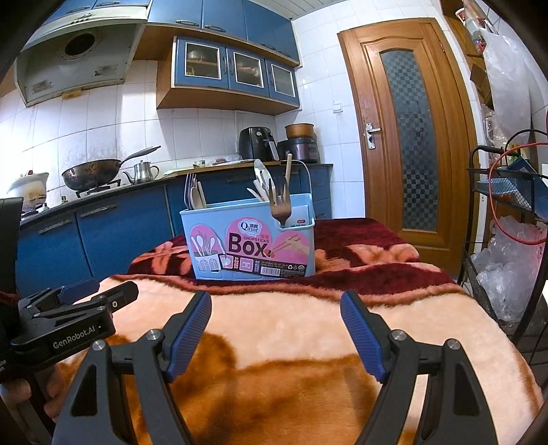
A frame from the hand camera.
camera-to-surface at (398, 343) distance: 2.6 in.
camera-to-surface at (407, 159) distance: 43.2 in.
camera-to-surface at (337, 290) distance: 9.3 in.
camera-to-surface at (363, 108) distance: 44.7 in.
